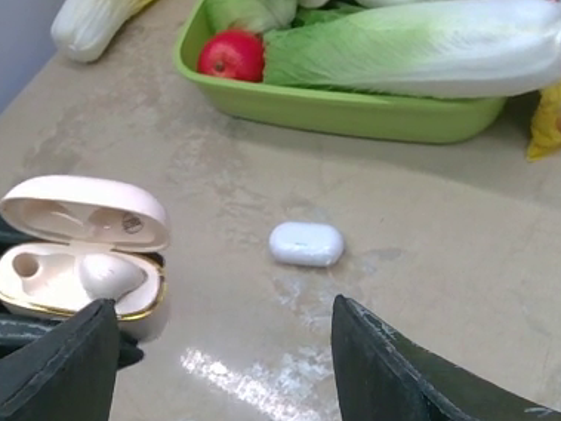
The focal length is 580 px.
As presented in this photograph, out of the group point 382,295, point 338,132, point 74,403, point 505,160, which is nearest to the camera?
point 74,403

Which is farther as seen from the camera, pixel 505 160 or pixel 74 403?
pixel 505 160

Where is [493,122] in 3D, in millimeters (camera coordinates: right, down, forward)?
(201, -83, 575)

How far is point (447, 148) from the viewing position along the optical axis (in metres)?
0.569

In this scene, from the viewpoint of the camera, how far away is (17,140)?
2.388ft

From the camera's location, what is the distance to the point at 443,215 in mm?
529

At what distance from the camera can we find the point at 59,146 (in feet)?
2.296

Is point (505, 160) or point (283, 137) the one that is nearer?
point (505, 160)

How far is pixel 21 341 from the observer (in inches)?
6.25

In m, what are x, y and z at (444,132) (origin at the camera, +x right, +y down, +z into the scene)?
(0.146, -0.069, 0.543)

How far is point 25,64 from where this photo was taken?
0.816 meters

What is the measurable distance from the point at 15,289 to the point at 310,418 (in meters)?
0.332

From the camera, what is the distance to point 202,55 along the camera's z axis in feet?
2.018

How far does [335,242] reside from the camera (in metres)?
0.511

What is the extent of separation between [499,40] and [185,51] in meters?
0.325

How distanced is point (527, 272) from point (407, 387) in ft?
1.421

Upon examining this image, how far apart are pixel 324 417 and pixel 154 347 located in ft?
0.543

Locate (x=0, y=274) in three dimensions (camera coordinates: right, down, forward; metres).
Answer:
(-0.084, 0.019, 0.166)

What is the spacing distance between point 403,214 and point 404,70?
129mm

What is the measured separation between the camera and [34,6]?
2.643 ft

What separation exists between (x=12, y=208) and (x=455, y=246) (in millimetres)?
411

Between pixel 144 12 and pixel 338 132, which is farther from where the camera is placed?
pixel 144 12

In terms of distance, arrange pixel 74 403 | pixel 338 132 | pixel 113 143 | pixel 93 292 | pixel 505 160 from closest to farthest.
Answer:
pixel 74 403
pixel 93 292
pixel 505 160
pixel 338 132
pixel 113 143
